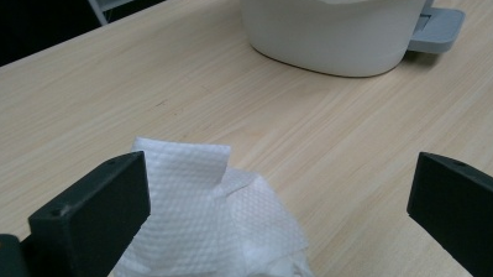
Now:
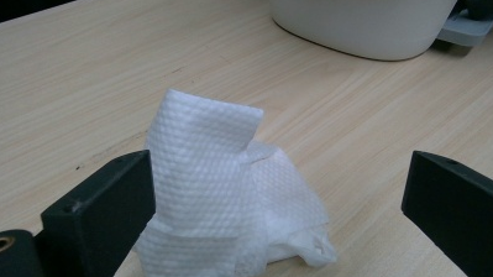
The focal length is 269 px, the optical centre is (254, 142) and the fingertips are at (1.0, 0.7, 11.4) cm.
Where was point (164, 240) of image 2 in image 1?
out of view
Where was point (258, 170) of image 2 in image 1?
[238, 199]
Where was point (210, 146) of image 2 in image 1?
[181, 185]
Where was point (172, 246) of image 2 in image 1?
out of view
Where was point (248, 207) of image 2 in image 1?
[226, 239]
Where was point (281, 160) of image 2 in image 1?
[260, 186]
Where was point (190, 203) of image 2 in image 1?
[166, 243]
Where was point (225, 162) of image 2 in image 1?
[198, 199]
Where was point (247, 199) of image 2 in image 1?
[224, 232]
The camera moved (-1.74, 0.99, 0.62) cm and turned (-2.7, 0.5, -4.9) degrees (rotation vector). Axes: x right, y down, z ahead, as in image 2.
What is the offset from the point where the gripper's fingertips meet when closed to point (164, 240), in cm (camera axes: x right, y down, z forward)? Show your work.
Match in image 1: out of view, so can't triangulate
Depth ≈ 12.0 cm
Right of the camera = (x − centre x) × depth / focal length = (164 − 254) × 12.0 / 269 = -4.0 cm
Down from the camera = (y − centre y) × depth / focal length = (240 − 142) × 12.0 / 269 = 4.4 cm
Offset = (right, down, depth) − fingertips = (-4.0, 4.4, 12.0) − (1.0, 0.7, 11.4) = (-5.0, 3.7, 0.6) cm
Is that point where the fingertips would close? no
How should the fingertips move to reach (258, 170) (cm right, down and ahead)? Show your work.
Match in image 1: (238, 199)
Lens distortion: small
With the camera's turn undone = (238, 199) rotated by (2.7, -0.5, 4.9) degrees = (232, 184)
Disparity in x = 232 − 258 = -26 px
Pixels from centre = 232 − 254 = -22 px
Depth = (focal length × move right − pixels from centre × move ahead) / disparity = (269 × (-1.74) − (-22) × 0.62) / (-26) = (-468.06 − (-13.64)) / (-26) = -454.42 / (-26) = 17.5 cm
Right of the camera = (x − centre x) × depth / focal length = (258 − 254) × 17.5 / 269 = 0.3 cm
Down from the camera = (y − centre y) × depth / focal length = (170 − 142) × 17.5 / 269 = 1.8 cm
Offset = (right, down, depth) − fingertips = (0.3, 1.8, 17.5) − (1.0, 0.7, 11.4) = (-0.7, 1.1, 6.1) cm
Is that point where the fingertips would close? no
